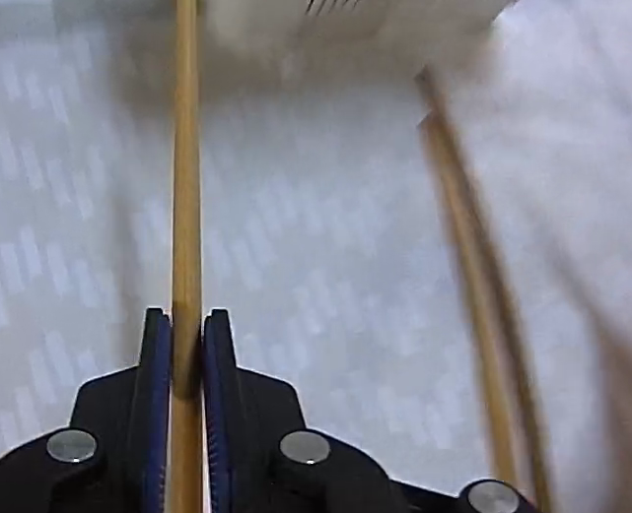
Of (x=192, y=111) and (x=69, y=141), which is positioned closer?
(x=192, y=111)

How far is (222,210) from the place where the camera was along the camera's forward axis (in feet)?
0.623

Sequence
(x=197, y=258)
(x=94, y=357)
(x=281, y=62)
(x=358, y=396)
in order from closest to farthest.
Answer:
(x=197, y=258) → (x=94, y=357) → (x=358, y=396) → (x=281, y=62)

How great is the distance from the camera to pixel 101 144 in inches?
7.24

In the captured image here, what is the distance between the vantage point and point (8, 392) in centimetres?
15.5

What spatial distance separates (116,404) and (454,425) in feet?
0.434

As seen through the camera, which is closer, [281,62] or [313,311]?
[313,311]

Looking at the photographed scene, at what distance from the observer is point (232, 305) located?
0.183 meters

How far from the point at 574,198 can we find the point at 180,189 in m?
0.173

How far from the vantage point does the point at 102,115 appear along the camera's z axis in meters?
0.187

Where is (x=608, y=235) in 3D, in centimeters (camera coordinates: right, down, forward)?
(12.6, -0.5, 23.8)

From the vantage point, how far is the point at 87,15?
0.196 m

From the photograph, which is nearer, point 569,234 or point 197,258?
point 197,258

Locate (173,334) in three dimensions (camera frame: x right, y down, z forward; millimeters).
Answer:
(-29, 17, 124)

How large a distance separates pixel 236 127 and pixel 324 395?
0.304 feet

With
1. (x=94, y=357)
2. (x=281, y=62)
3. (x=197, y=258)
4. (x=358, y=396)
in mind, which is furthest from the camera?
(x=281, y=62)

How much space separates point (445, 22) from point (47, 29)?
0.158m

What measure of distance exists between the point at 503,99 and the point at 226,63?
116 millimetres

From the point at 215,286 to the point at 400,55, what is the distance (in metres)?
0.119

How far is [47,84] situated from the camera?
0.603ft

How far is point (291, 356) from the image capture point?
18.4cm

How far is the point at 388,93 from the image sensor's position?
223 mm

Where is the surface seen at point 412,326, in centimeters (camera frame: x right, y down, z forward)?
(3.2, 2.3, 19.9)
